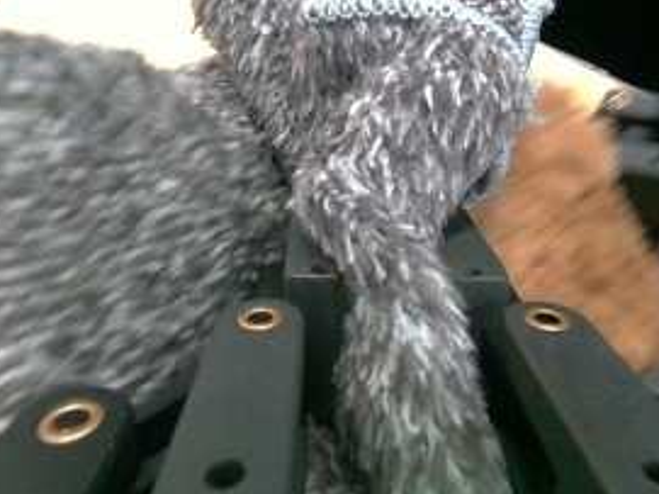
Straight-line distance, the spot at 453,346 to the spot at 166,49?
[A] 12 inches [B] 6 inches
A

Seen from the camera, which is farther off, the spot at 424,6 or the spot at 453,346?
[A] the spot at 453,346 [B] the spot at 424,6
B

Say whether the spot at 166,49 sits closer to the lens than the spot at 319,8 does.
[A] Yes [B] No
B

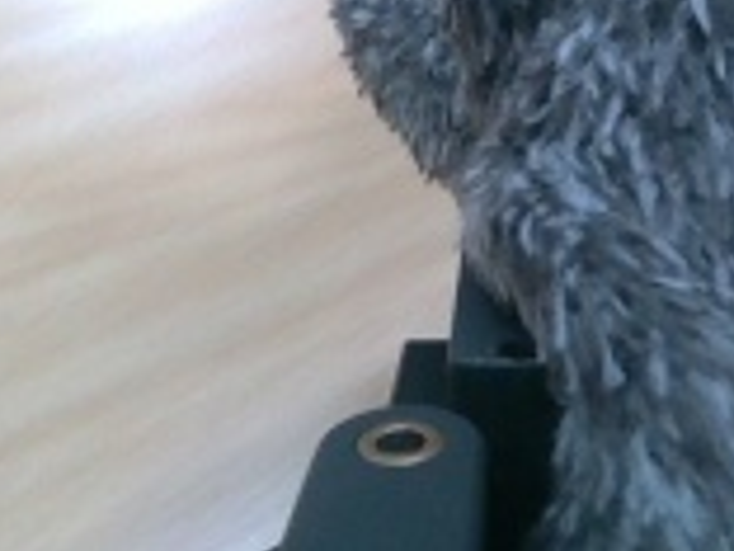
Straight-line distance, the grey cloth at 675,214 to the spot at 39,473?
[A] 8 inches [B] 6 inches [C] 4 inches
B

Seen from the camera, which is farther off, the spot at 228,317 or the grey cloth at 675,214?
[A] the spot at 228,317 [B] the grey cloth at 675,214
A

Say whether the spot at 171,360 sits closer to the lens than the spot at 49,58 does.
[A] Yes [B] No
A

